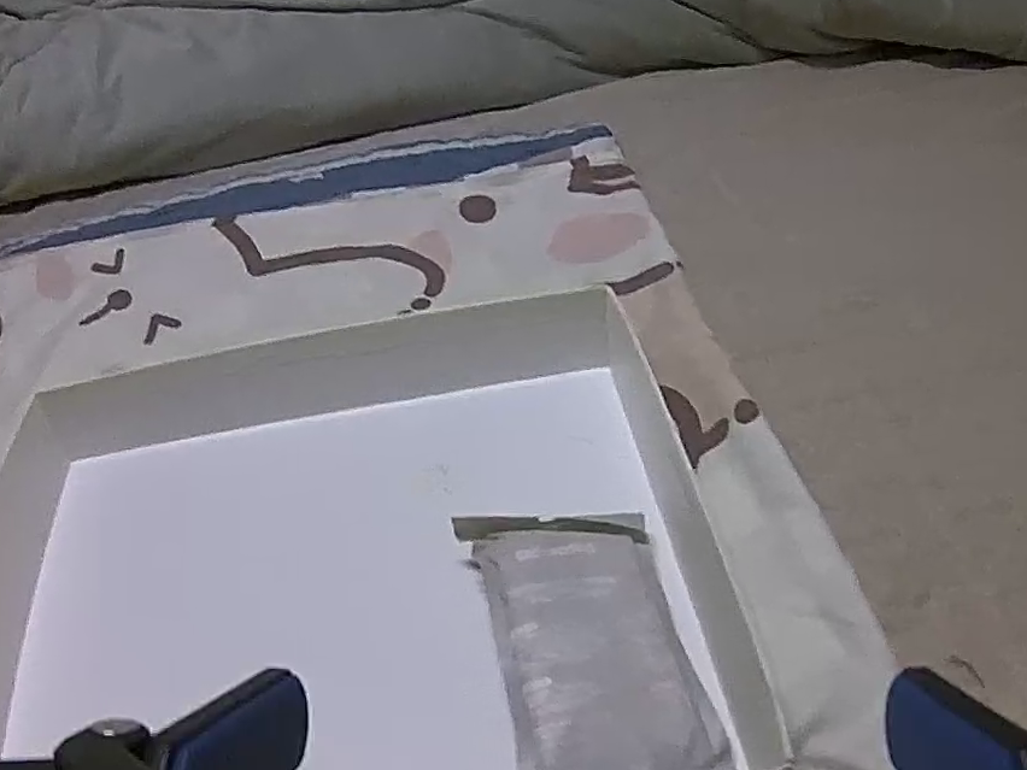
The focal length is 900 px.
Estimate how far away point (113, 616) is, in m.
0.363
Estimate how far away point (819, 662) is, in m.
0.322
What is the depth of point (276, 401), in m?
0.445
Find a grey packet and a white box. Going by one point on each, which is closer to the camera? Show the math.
Grey packet: pixel (615, 719), depth ≈ 30.4 cm
White box: pixel (199, 523), depth ≈ 40.3 cm
Compare the depths: 30.4 < 40.3
Closer: grey packet
